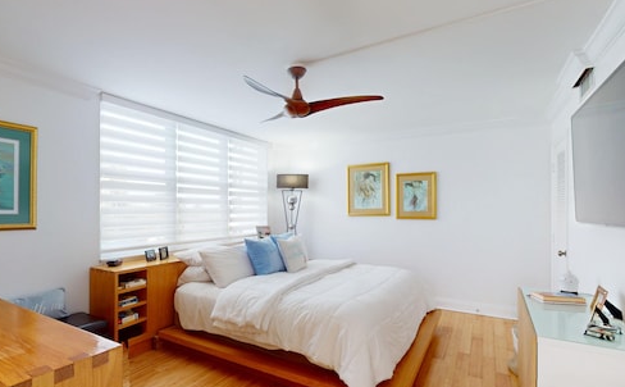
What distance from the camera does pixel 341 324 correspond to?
6.89 feet

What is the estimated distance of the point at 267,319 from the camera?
2367 millimetres

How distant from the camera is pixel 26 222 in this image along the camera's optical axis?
2531mm

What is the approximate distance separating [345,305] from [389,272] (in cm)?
119

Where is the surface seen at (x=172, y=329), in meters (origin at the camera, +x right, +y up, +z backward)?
(-1.33, -1.30, -3.04)

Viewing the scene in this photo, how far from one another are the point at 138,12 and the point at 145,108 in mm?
1785

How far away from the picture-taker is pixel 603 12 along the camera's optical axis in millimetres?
1882

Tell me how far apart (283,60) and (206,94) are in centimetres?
105

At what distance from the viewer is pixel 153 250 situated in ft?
10.9

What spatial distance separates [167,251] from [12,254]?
4.03 ft

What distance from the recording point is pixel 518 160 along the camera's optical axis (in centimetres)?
395

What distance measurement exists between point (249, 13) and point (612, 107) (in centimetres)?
190

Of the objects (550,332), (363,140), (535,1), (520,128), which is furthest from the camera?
(363,140)

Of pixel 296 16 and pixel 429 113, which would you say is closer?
pixel 296 16

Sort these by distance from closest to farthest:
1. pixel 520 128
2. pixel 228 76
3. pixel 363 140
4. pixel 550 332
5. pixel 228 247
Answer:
1. pixel 550 332
2. pixel 228 76
3. pixel 228 247
4. pixel 520 128
5. pixel 363 140

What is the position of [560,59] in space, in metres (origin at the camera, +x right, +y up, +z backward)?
(1.79, 0.96, -2.45)

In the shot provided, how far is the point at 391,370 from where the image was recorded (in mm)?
2110

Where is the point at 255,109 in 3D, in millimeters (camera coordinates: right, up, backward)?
(-617, 894, -3578)

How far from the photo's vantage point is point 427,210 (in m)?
4.42

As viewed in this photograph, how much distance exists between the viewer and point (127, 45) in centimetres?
222

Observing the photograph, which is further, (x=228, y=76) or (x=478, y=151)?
(x=478, y=151)

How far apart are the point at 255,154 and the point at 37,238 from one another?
3.06 meters
